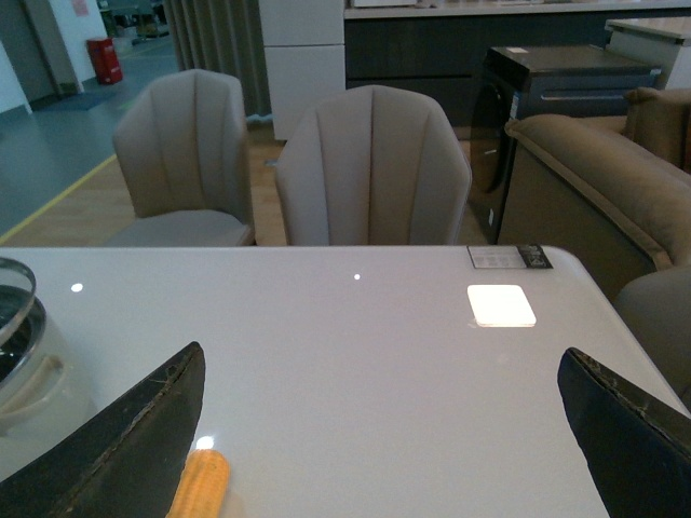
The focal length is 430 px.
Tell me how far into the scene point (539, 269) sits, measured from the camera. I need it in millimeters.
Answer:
765 millimeters
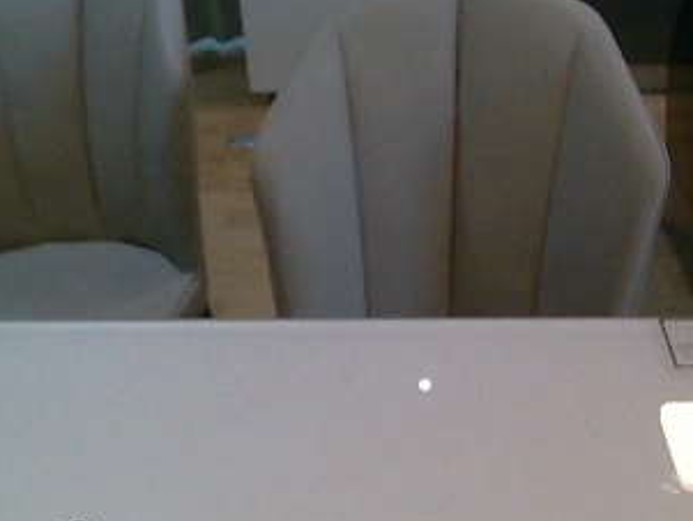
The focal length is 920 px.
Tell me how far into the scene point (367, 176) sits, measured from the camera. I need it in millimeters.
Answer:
1038 millimeters
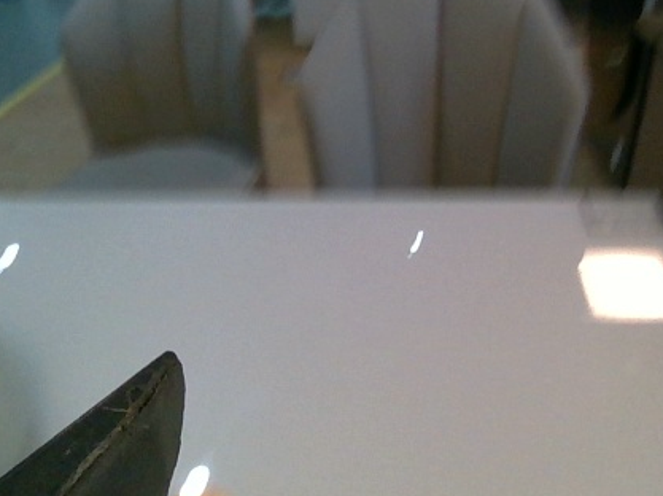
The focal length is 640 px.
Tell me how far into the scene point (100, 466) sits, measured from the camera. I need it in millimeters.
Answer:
79 millimeters
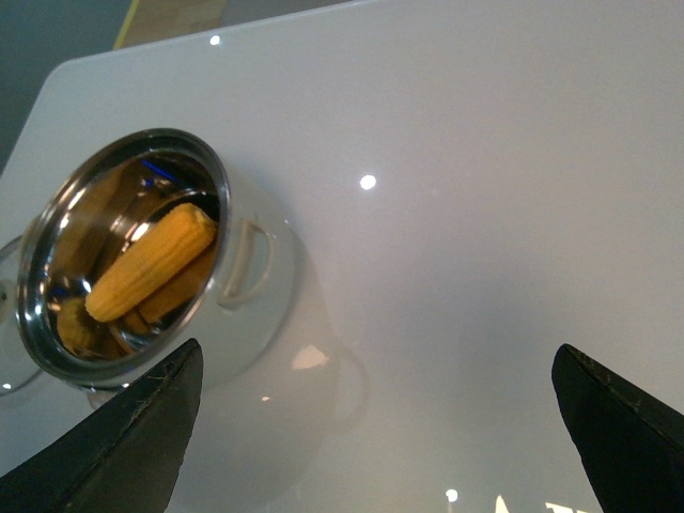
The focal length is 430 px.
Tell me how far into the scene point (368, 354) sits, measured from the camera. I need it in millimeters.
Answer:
410 millimeters
